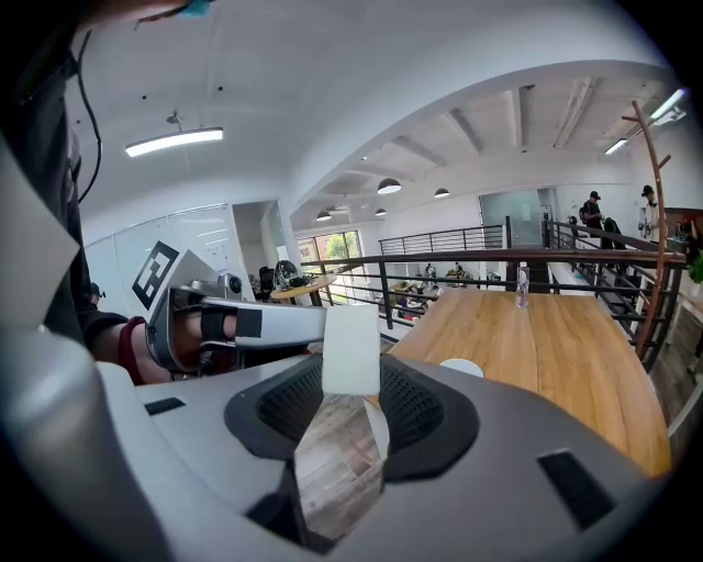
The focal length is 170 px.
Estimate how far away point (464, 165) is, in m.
4.474
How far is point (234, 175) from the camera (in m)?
2.218
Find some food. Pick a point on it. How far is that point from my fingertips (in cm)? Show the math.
Where the fingertips would meet: at (343, 356), depth ≈ 10.7 cm
Food: at (352, 350), depth ≈ 10.5 cm
Ahead = object depth − fingertip depth = 10.5 − 10.7 = -0.2 cm
Right of the fingertips ≈ 0.6 cm
Down from the fingertips ≈ -0.5 cm
Straight-line distance = √(ahead² + right² + down²) = √((-0.2)² + 0.6² + (-0.5)²) = 0.8 cm
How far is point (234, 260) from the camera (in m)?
2.421
